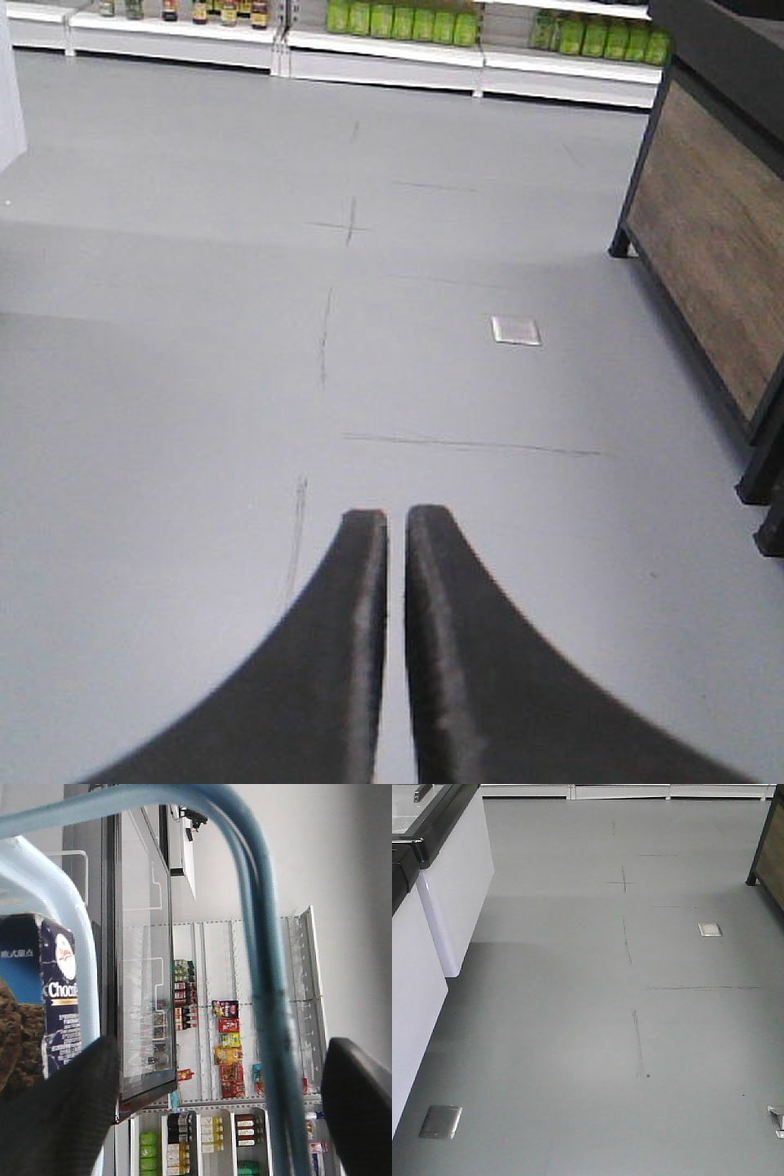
How far are the fingers' ends from the basket seen at (253, 947) (mm)? Just the number.
Answer:
37
State the lateral offset of the navy cookies seen at (24, 1005) with respect to the gripper tips. (Unit: mm)
Answer:
left: 86
How far must I push the gripper forward so the fingertips line up with the navy cookies seen at (24, 1005) (mm)? Just the number.
Answer:
57
